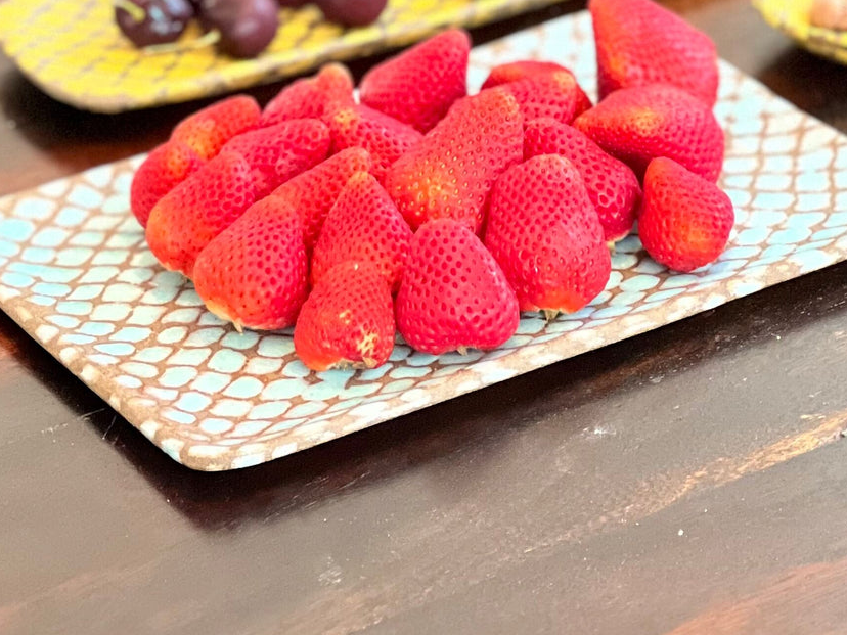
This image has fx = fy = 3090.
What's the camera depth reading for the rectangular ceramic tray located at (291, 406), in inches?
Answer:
36.6
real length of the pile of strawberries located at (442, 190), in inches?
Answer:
7.2
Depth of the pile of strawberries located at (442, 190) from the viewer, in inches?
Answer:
37.4
